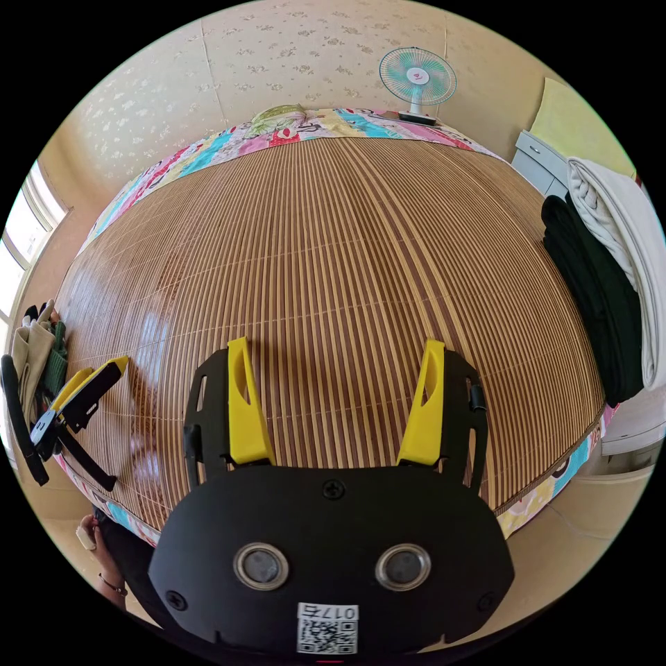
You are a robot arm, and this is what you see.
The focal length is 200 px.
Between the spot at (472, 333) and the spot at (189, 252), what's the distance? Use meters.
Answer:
Close to 0.431 meters.
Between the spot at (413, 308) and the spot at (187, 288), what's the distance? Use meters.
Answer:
Close to 0.301 meters.
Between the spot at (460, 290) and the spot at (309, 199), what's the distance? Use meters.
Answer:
Close to 0.283 meters.
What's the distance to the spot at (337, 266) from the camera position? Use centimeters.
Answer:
It's roughly 22.9 centimeters from the lens.
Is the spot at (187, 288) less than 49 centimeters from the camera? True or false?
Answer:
true
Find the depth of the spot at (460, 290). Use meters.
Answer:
0.210 meters or so.
